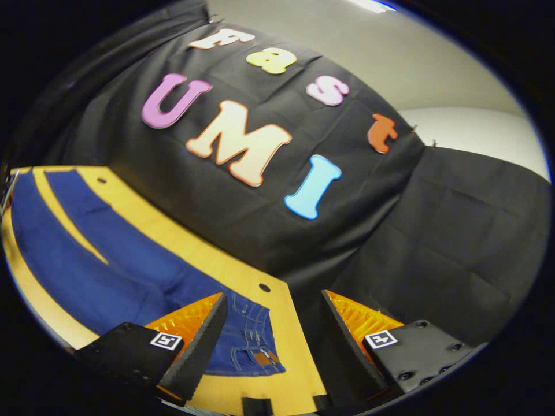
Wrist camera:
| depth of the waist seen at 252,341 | 37.0 centimetres. |
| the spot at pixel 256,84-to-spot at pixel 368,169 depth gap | 24.3 centimetres. |
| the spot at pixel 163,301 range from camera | 33.7 centimetres. |
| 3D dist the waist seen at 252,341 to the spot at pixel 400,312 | 90.6 centimetres. |
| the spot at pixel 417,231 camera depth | 84.5 centimetres. |
